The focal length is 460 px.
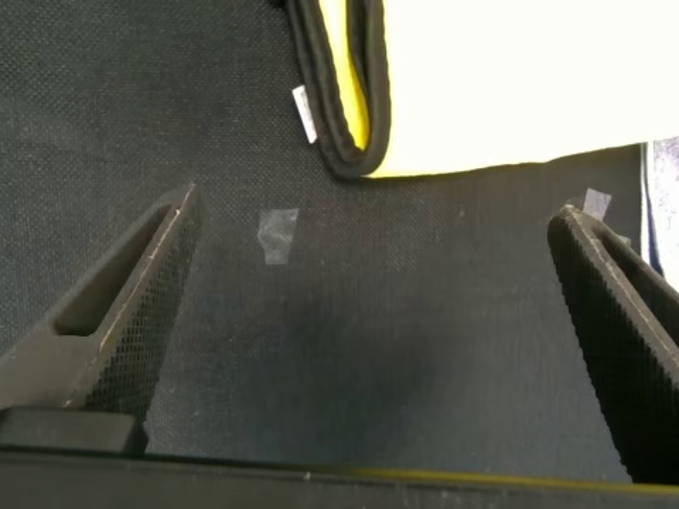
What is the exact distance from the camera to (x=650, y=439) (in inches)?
3.24

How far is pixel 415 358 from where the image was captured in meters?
0.250

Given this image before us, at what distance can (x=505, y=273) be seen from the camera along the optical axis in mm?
270

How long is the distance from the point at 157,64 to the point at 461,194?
165mm

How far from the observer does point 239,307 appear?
0.209 metres

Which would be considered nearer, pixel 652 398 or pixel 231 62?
pixel 652 398

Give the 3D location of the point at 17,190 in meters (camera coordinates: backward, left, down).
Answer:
(-0.171, 0.124, -0.025)

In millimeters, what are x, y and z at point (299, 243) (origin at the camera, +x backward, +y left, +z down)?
(-219, 20, -5)

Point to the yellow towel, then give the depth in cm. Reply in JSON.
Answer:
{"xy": [519, 71], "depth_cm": 21.7}

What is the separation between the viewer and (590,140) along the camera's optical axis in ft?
0.794

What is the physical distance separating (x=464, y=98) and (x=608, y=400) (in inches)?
6.12

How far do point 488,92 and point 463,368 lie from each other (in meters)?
0.149

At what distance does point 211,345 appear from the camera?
205 mm

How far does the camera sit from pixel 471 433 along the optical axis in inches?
10.61

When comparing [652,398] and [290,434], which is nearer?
[652,398]

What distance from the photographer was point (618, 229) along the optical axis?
0.306m

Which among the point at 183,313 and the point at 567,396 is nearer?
the point at 183,313

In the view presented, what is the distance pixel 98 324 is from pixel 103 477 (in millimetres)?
37
